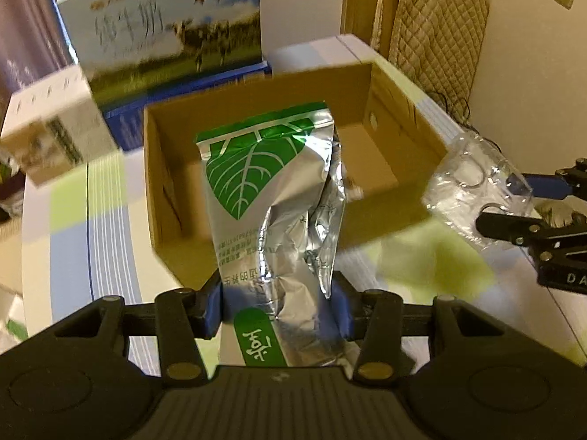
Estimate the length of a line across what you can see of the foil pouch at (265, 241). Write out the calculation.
True span ≈ 5.1 cm
Opposite edges: (215, 249), (339, 230)
Span in the image = √((339 − 215)² + (249 − 230)²) = 125 px
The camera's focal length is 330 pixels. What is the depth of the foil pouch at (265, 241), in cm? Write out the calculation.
Depth = focal length × true span ÷ span in the image = 330 × 5.1 ÷ 125 = 13.5 cm
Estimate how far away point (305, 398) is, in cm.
5.3
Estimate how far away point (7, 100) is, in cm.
111.5
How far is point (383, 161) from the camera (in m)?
0.492
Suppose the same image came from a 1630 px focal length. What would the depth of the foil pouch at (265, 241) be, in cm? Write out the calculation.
Depth = focal length × true span ÷ span in the image = 1630 × 5.1 ÷ 125 = 66.5 cm
